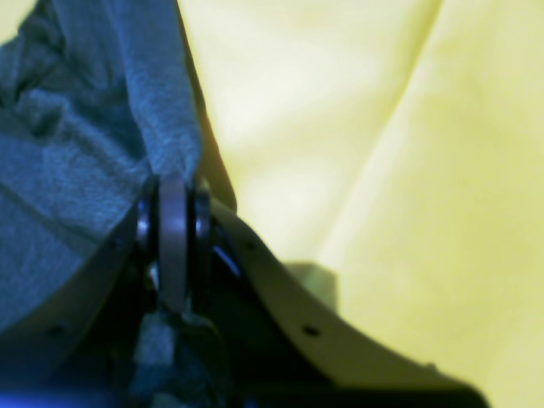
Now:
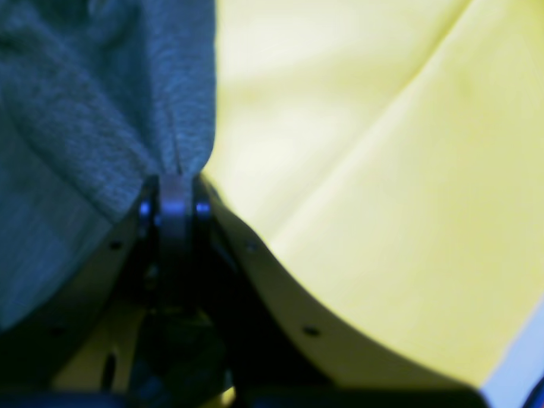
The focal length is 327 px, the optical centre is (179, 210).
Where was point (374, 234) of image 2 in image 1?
[390, 302]
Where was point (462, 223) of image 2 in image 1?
[519, 255]
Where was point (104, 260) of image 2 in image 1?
on the gripper
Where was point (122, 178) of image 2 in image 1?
hidden
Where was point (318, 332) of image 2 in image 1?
on the gripper
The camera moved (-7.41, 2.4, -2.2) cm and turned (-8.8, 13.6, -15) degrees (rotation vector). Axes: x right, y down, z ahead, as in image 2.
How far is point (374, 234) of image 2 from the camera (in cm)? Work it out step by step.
Same point in image 1: (390, 302)
Lens distortion: small
Without the rotation = (390, 302) rotated by (8.8, -13.6, 15) degrees = (269, 278)
Parallax in x = 269 − 374 = -105 px
Pixels from centre = 269 − 179 = 90 px
Depth = (focal length × move right − pixels from centre × move ahead) / parallax = (327 × (-7.41) − 90 × (-2.2)) / (-105) = (-2423.07 − (-198)) / (-105) = -2225.07 / (-105) = 21.2 cm
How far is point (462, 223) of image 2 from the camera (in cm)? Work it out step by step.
Same point in image 1: (519, 255)
Lens distortion: too large to triangulate
Depth ≈ 22.2 cm
